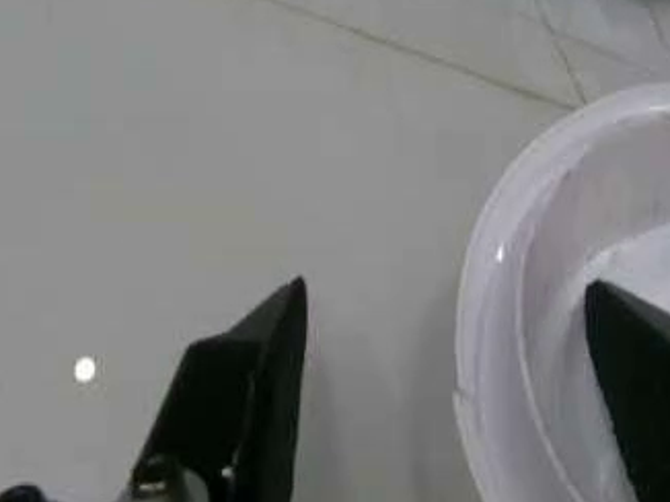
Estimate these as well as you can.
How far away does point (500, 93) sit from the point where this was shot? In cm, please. About 19.0 centimeters from the camera.
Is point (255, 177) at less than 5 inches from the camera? Nope
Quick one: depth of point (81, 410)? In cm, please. Its depth is about 12.8 centimeters.
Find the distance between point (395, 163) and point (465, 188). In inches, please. That's roughly 0.7 inches.
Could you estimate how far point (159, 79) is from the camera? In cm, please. Somewhere near 19.1 centimeters.
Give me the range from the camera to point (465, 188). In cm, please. 16.7 centimeters or so.
